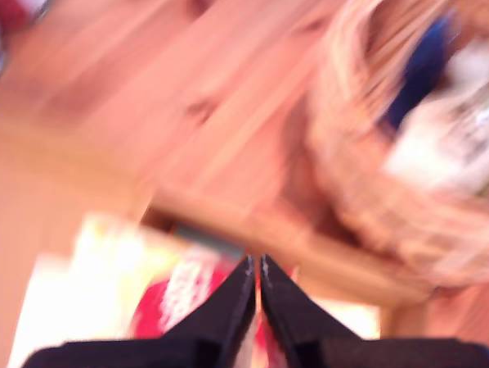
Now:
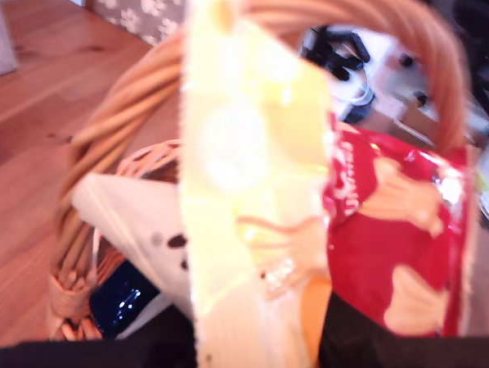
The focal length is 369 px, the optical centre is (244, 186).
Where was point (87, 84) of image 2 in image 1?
out of view
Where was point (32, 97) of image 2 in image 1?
out of view
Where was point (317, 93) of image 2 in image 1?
out of view
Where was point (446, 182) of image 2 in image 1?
out of view
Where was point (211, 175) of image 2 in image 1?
out of view
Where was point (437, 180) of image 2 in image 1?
out of view
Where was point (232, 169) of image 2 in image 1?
out of view
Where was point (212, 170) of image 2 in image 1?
out of view
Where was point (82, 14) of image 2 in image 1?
out of view
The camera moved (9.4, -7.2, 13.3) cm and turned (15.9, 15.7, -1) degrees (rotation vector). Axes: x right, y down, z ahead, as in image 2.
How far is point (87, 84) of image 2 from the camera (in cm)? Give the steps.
Match in image 1: out of view, so can't triangulate
Estimated depth ≈ 41.4 cm
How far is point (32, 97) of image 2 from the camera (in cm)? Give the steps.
Match in image 1: out of view, so can't triangulate
Estimated depth ≈ 38.4 cm
